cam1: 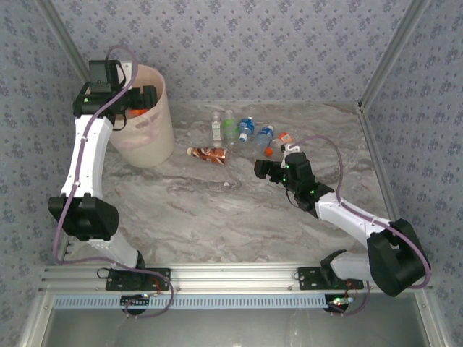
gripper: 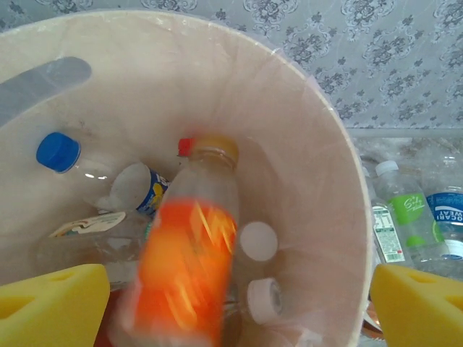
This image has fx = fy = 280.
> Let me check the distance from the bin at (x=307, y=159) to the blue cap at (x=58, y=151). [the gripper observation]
About 194 millimetres, straight-line.
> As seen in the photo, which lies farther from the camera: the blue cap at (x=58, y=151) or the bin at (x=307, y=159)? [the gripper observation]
My answer is the blue cap.
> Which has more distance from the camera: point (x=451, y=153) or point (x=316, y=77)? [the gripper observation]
Point (x=451, y=153) is further away.
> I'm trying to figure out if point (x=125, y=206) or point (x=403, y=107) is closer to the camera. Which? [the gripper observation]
Point (x=125, y=206) is closer to the camera.
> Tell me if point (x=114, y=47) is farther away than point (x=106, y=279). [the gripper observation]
yep
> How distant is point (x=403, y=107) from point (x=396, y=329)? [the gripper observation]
Somewhere around 518 millimetres.
